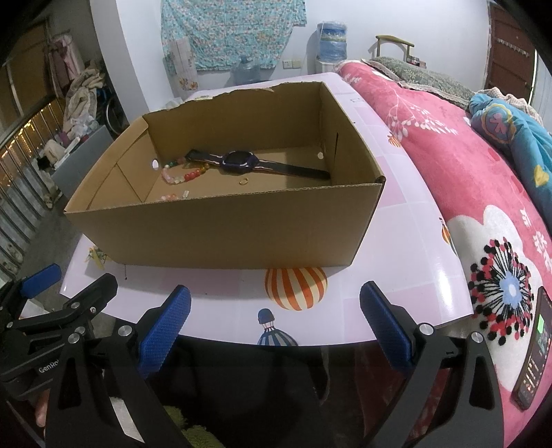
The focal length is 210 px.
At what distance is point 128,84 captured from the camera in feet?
3.692

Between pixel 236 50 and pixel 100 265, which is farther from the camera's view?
pixel 236 50

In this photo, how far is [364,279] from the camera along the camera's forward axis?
0.632 feet

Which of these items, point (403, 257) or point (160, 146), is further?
point (160, 146)

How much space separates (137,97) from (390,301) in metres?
2.014

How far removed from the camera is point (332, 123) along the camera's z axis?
22.2 centimetres

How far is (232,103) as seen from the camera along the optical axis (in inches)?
10.72

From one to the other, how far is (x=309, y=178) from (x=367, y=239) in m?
0.117

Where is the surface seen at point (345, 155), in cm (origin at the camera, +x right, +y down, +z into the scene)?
(6.8, -6.8, 18.5)

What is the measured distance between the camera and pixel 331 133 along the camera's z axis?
9.16 inches

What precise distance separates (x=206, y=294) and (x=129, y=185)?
0.683 feet

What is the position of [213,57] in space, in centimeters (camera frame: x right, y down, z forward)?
(-57.5, -162.1, 147.7)

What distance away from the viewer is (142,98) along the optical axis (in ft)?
4.142

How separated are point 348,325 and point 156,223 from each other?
186 mm

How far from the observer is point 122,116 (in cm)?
150.3

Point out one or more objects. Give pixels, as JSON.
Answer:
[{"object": "lit phone", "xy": [533, 352]}, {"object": "pink floral blanket", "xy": [483, 193]}]

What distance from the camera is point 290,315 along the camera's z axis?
18.3 centimetres

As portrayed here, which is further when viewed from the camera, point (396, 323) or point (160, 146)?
point (160, 146)
